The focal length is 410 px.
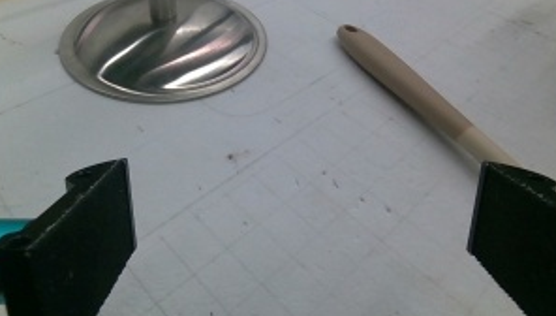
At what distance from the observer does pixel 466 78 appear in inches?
11.91

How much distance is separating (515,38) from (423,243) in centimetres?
24.1

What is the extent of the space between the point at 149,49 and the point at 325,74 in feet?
0.404

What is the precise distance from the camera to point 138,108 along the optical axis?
0.811 feet

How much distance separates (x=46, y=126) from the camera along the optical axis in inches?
9.01

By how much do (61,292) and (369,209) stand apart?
169 millimetres

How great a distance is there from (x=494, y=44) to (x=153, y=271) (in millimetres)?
317

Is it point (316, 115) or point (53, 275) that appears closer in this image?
point (53, 275)

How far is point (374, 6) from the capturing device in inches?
14.31

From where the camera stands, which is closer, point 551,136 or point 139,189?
point 139,189

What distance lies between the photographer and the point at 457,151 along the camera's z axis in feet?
0.816

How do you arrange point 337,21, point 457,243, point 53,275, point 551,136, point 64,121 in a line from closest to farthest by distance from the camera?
point 53,275, point 457,243, point 64,121, point 551,136, point 337,21

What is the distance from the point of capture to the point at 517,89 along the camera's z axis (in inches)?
11.77

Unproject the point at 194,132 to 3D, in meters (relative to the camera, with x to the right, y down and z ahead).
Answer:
(-0.049, -0.015, 0.237)

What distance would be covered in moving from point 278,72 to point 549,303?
231mm

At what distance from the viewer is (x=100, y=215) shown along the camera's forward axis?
82 millimetres

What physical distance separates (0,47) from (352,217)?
26.4 centimetres

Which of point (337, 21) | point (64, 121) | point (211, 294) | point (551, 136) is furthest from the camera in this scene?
point (337, 21)

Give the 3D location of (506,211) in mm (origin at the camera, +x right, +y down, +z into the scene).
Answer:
(49, 11, 89)

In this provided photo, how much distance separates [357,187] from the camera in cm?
22.3

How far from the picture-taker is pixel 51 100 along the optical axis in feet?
0.800

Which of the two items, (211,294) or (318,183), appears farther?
(318,183)

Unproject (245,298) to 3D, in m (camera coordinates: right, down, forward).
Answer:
(-0.014, 0.060, 0.174)
